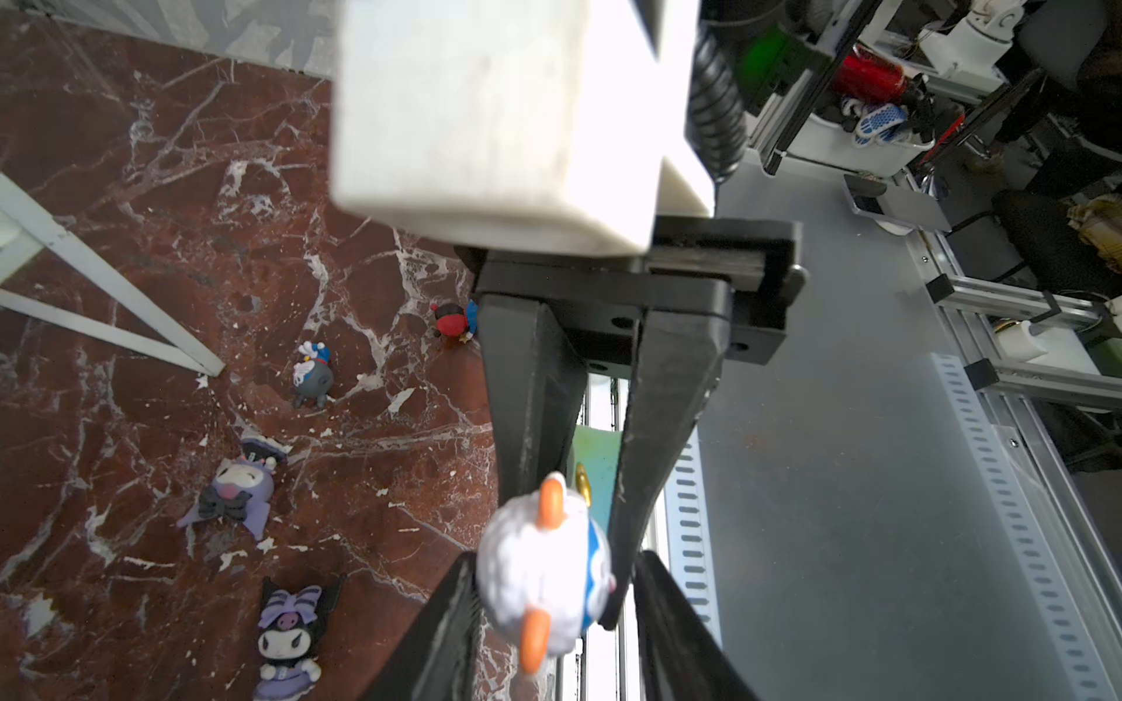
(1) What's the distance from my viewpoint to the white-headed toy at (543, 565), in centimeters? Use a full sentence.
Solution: The white-headed toy at (543, 565) appears at a camera distance of 7.7 cm.
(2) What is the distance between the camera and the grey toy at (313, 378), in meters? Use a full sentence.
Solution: From where the picture was taken, the grey toy at (313, 378) is about 0.319 m away.
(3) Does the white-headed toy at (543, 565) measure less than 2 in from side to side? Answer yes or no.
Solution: Yes
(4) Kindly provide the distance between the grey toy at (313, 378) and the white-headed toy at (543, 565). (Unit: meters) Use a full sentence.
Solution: Measured in 3D, the distance from the grey toy at (313, 378) to the white-headed toy at (543, 565) is 0.312 m.
